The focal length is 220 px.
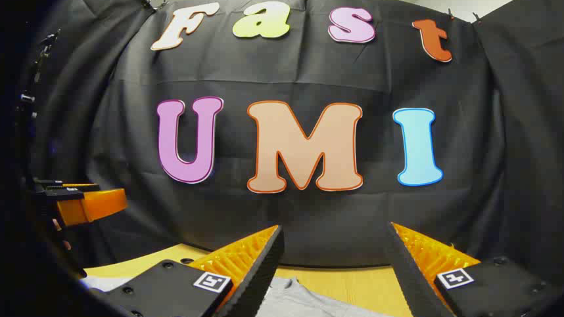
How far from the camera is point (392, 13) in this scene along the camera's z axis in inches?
26.39

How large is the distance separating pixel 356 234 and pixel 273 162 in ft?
1.21

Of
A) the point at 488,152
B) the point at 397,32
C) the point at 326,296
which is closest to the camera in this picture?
the point at 326,296

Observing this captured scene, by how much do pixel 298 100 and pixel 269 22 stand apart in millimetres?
445

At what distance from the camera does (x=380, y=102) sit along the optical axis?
640 mm

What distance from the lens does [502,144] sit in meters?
0.51

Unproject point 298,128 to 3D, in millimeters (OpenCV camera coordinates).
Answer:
(51, -104, 650)

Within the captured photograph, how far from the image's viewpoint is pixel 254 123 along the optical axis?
26.33 inches

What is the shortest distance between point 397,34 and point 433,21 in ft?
1.06

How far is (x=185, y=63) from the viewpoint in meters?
0.68

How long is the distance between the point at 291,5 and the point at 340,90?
0.55 metres

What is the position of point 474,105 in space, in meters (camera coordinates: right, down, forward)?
(0.761, -0.225, 0.554)

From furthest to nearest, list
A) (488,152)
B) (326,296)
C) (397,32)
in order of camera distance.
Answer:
(397,32), (488,152), (326,296)

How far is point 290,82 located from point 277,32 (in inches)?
11.20

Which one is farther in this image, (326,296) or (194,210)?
(194,210)

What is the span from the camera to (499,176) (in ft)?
1.66

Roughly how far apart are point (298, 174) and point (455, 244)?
25.88 inches

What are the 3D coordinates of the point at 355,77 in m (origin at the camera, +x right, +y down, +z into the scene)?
(0.250, -0.324, 0.653)

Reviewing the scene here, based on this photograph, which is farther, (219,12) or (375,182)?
(219,12)

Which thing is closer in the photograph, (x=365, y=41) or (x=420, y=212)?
(x=420, y=212)

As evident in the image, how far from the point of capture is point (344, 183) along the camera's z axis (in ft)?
2.04

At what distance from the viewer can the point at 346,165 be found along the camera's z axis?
24.69 inches

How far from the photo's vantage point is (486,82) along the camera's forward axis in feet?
1.79
